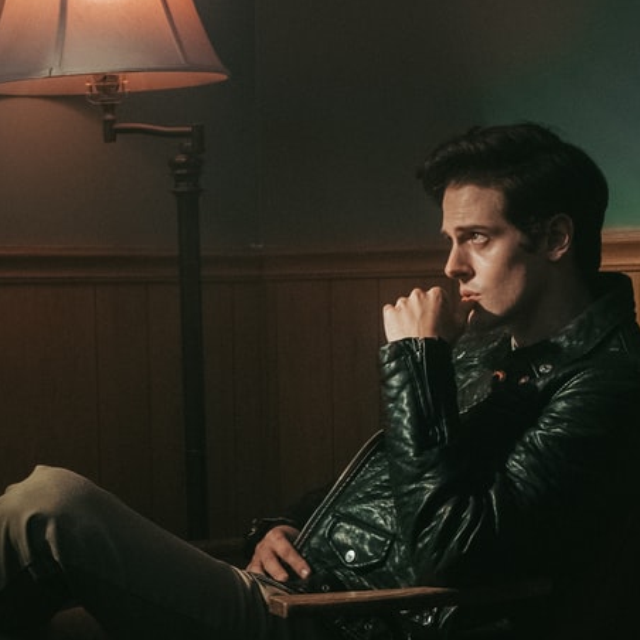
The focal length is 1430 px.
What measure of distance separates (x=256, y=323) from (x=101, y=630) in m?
0.99

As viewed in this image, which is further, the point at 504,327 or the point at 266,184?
the point at 266,184

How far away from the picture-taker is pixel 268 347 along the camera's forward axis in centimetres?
306

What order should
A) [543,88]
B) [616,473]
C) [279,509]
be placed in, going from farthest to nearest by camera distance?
[279,509], [543,88], [616,473]

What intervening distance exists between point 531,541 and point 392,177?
1047 mm

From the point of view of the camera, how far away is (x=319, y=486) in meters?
2.66

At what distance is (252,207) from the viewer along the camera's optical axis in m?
3.02

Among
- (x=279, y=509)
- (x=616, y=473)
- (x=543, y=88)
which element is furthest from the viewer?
(x=279, y=509)

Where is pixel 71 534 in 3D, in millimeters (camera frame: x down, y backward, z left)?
(284, -1945, 332)

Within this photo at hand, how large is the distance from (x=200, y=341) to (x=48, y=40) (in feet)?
2.05

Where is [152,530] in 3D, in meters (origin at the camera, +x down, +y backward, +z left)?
(0.29, -2.04, 0.24)

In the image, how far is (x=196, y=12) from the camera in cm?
250

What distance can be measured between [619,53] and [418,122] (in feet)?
1.53

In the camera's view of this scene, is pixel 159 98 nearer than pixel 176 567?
No

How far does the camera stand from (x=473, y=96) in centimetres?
268

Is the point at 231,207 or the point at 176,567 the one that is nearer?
the point at 176,567

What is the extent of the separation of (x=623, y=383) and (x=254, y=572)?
2.19ft

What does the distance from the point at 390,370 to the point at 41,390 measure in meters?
0.84

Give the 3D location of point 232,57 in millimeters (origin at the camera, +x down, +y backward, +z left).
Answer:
(-548, -2952, 182)

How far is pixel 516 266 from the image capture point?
2173 millimetres

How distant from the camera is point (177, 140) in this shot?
2874 mm

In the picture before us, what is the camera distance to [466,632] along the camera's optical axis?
1.98 metres

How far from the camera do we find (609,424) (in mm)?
1992
